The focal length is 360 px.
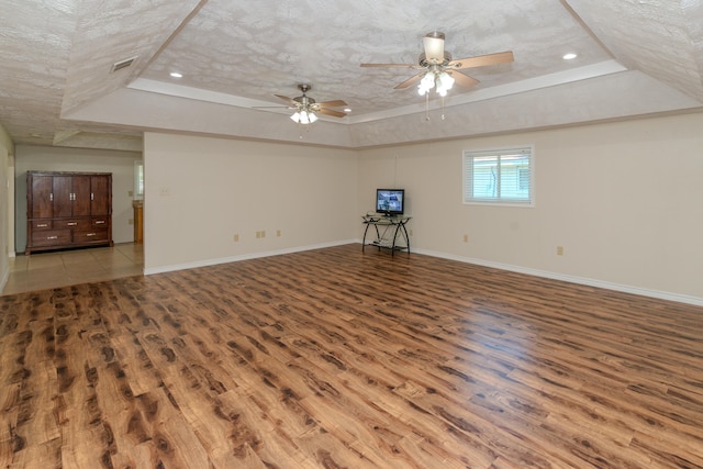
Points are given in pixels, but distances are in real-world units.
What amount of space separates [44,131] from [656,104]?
26.8 feet

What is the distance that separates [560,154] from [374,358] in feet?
14.4

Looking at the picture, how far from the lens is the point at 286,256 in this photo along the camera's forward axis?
23.6 ft

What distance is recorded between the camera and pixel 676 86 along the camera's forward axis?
3.64 metres

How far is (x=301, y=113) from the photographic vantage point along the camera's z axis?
4.62 m

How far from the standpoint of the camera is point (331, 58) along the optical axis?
12.6 feet

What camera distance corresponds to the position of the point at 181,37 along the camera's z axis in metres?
3.34

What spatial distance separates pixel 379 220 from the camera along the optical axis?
8.06m

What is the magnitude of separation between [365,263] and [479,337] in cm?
343

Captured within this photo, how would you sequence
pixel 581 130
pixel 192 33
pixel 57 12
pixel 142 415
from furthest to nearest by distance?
1. pixel 581 130
2. pixel 192 33
3. pixel 142 415
4. pixel 57 12

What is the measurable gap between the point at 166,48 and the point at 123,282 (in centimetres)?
333

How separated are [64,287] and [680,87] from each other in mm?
7654

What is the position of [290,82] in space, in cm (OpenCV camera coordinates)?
(-78, -194, 463)

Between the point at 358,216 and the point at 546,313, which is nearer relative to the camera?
the point at 546,313

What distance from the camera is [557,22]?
3.09 metres

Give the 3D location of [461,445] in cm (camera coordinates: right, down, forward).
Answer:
(59, 113, 194)

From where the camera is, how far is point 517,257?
596cm

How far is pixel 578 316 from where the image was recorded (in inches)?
152

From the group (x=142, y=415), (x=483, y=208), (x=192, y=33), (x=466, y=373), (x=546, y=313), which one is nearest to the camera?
(x=142, y=415)

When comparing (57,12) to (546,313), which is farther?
(546,313)

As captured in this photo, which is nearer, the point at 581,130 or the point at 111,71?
the point at 111,71

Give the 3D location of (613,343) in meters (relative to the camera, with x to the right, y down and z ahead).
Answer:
(2.31, 0.96, 3.20)

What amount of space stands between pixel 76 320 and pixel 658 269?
266 inches
